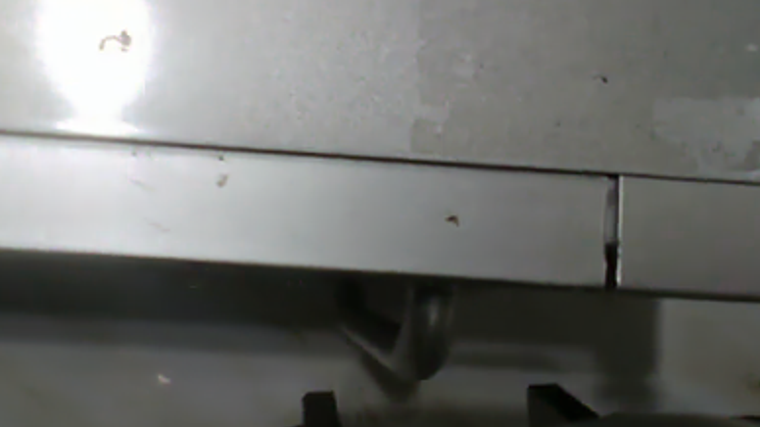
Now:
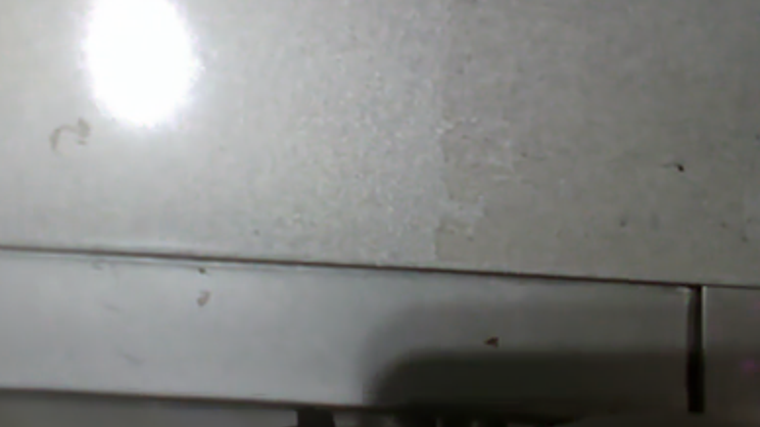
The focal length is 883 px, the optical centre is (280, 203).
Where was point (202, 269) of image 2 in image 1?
[222, 157]
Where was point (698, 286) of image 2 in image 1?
[616, 176]
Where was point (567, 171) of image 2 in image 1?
[516, 81]
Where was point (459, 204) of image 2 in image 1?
[430, 106]
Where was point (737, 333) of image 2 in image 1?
[647, 212]
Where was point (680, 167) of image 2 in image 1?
[604, 79]
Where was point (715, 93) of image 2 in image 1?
[634, 20]
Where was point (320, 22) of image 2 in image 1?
out of view
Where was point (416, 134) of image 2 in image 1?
[396, 48]
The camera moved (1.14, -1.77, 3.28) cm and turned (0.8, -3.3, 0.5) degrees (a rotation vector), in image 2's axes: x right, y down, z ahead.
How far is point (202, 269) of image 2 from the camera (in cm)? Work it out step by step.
In image 1: (222, 157)
Lens distortion: small
Corrected for the turn = (222, 157) rotated by (-0.8, 3.3, -0.5) degrees = (273, 170)
Parallax in y = 170 - 269 = -99 px
Pixels from centre = 170 - 203 = -33 px
Depth = (focal length · move down - pixels from centre · move ahead) / parallax = (883 · (-1.77) - (-33) · 3.28) / (-99) = (-1562.91 - (-108.24)) / (-99) = -1454.67 / (-99) = 14.7 cm
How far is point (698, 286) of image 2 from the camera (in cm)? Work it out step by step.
In image 1: (616, 176)
Lens distortion: small
Corrected for the turn = (616, 176) rotated by (-0.8, 3.3, -0.5) degrees = (675, 185)
Parallax in y = 185 - 286 = -101 px
Pixels from centre = 185 - 203 = -18 px
Depth = (focal length · move down - pixels from centre · move ahead) / parallax = (883 · (-1.77) - (-18) · 3.28) / (-101) = (-1562.91 - (-59.04)) / (-101) = -1503.87 / (-101) = 14.9 cm
